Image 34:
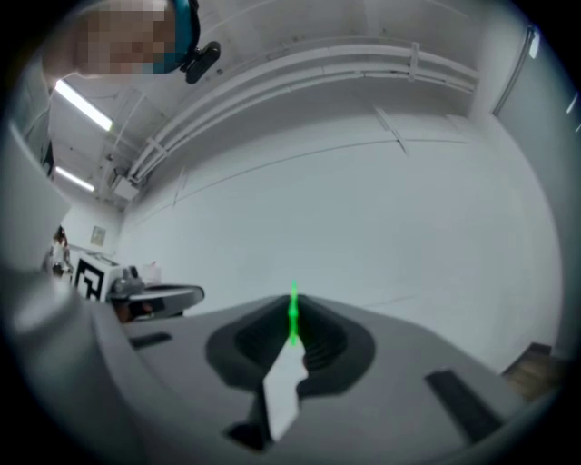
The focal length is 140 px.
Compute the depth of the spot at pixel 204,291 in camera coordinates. It's roughly 0.92 meters from the lens.
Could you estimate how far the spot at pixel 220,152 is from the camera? About 1.35 meters from the camera.
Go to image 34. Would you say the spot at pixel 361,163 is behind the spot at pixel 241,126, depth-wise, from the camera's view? nope
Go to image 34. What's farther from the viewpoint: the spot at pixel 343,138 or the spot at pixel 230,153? It would be the spot at pixel 230,153.
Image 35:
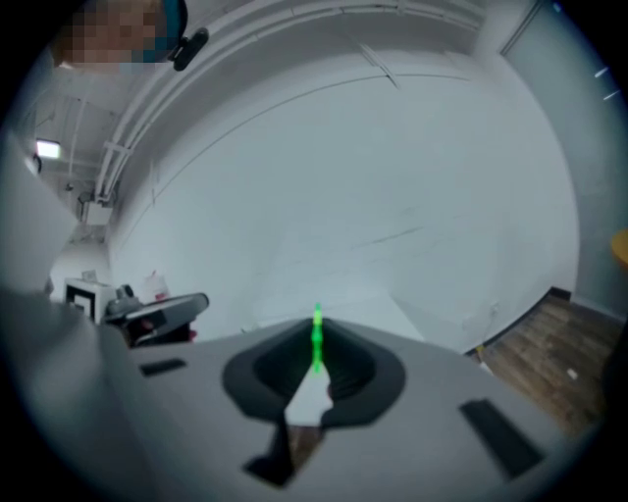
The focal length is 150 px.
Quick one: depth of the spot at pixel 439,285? Maybe 0.71 meters.
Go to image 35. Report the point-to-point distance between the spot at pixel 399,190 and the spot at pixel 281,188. roughly 0.66 meters
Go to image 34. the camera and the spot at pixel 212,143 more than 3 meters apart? nope
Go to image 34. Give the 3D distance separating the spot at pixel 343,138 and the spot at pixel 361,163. Roughly 0.28 meters.
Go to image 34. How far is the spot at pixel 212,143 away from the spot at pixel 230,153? Close to 0.57 meters.
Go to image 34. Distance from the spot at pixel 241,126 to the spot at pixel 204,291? It comes to 1.83 meters.
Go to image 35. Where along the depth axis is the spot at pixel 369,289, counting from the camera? Looks like 0.78 meters.
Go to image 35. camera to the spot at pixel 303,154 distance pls It's about 0.77 meters away.
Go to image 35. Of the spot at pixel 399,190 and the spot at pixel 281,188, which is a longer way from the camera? I'd go with the spot at pixel 281,188.
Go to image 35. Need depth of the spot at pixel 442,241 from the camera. I'd estimate 0.68 meters.
